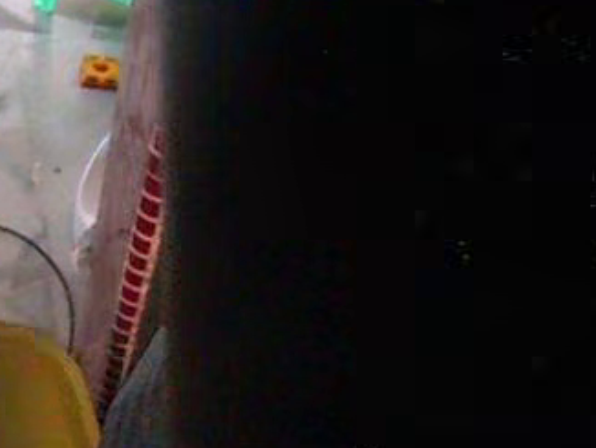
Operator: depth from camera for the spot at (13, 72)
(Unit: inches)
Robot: 47.8 inches
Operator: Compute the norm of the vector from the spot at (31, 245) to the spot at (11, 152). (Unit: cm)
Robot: 18.5 centimetres
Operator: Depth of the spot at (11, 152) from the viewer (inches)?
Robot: 42.9 inches
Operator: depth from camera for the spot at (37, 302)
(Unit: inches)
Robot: 36.7 inches
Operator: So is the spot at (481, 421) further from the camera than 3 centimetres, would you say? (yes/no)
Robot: Yes
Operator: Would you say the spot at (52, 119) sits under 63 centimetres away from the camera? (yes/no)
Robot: No
